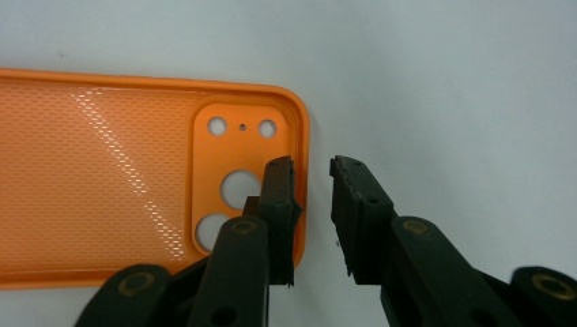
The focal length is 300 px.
camera to the case located at (102, 177) distance pls
No need to be exact. Answer: 114 mm.
camera to pixel (188, 247) distance pls
No need to be exact. Answer: 121 mm.
camera to pixel (445, 26) distance pls
No need to be exact. Answer: 139 mm.
camera to pixel (127, 139) distance pls
No need to be exact. Answer: 114 mm.
camera to pixel (331, 247) distance pls
No need to be exact. Answer: 134 mm.
camera to pixel (381, 146) distance pls
No need to be exact. Answer: 136 mm.
